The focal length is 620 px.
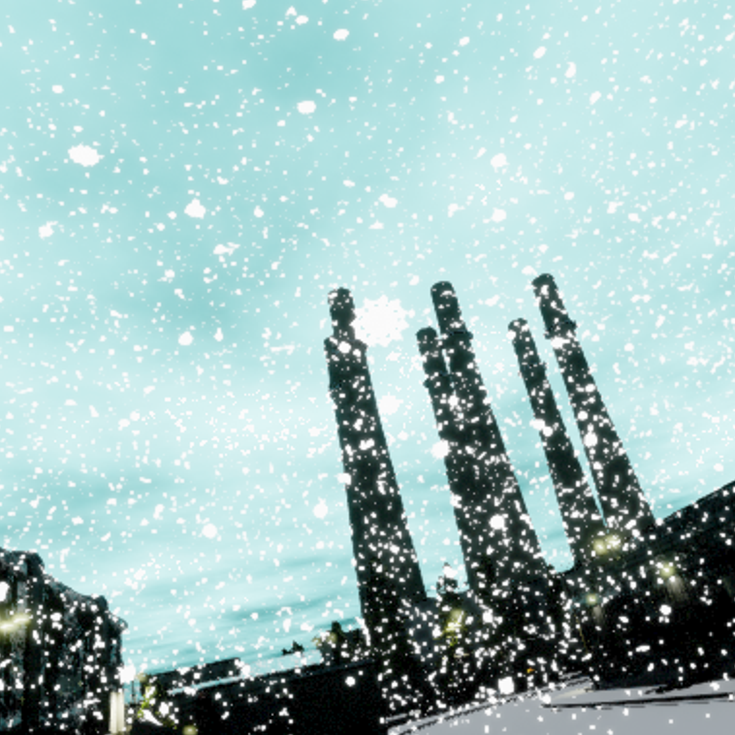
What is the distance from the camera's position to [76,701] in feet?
169

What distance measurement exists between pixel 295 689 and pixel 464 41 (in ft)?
56.4

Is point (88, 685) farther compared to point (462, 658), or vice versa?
point (462, 658)

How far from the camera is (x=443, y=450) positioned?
3.62m

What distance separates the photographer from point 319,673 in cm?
1830

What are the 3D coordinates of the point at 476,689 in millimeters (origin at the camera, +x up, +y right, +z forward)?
(-36337, 12406, 66441)

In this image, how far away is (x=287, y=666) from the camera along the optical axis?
7131 cm

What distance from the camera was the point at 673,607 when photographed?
1225 inches

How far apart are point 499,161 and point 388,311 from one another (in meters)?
3.21

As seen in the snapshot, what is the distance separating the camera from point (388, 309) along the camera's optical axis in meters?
1.86

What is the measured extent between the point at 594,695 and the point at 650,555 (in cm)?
1047

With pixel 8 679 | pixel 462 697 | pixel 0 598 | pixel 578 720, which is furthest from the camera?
pixel 462 697

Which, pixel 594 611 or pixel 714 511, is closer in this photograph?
pixel 714 511

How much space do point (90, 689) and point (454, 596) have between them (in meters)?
41.6

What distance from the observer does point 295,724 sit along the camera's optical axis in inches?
693

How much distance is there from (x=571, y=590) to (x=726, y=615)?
15716 mm

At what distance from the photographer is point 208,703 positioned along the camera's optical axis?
4.31m

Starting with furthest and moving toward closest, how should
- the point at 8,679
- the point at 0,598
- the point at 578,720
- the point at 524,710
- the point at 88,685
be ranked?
the point at 88,685, the point at 524,710, the point at 8,679, the point at 578,720, the point at 0,598

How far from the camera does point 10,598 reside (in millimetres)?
40629

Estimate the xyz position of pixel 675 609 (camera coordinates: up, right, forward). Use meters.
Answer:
(-12.93, 16.42, 30.98)

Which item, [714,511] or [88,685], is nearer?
[714,511]

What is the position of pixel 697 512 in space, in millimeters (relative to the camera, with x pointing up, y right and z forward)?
(-7215, 16210, 28881)

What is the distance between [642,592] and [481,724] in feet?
44.6
